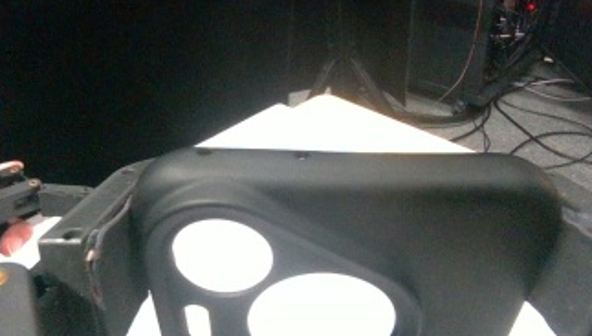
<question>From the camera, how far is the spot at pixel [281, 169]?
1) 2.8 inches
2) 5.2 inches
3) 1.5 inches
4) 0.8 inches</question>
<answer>1</answer>
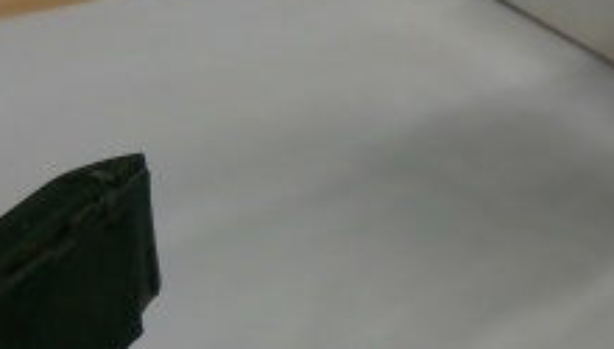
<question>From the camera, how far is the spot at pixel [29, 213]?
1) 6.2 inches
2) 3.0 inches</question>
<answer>2</answer>
